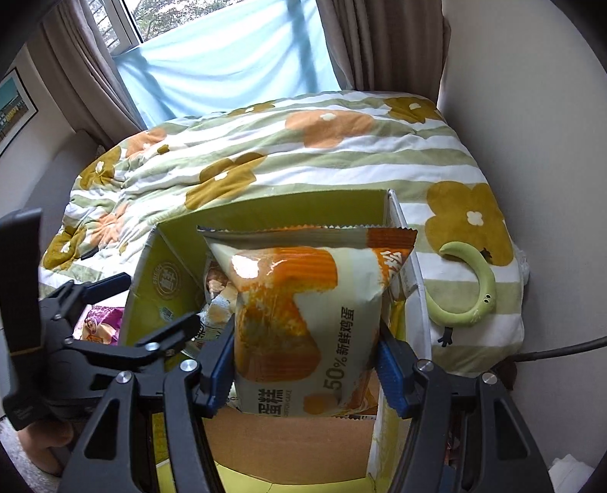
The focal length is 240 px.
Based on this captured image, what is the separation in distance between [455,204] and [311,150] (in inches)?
18.06

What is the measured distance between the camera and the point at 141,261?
0.206 meters

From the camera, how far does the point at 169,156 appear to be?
33.25 inches

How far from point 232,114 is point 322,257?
1.135 meters

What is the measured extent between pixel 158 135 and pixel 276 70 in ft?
2.381

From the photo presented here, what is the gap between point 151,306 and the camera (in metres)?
0.207

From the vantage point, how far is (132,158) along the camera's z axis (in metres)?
0.916

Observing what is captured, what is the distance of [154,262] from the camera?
22.1 cm

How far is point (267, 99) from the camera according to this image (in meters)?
1.182

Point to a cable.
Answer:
(564, 349)

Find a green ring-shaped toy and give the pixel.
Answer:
(469, 293)

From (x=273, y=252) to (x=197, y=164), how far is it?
854 millimetres

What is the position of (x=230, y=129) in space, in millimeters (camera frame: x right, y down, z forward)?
(-300, -484, 855)

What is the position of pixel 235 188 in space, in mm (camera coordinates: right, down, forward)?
(-202, -175, 673)

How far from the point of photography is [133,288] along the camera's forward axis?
189 mm

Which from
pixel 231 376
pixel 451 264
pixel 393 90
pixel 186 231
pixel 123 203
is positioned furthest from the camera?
pixel 393 90

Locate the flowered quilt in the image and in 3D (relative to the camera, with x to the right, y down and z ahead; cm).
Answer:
[304, 151], at (0.3, -30.5, 71.3)

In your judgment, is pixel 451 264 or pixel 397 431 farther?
pixel 451 264

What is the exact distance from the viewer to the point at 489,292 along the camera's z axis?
0.371 metres
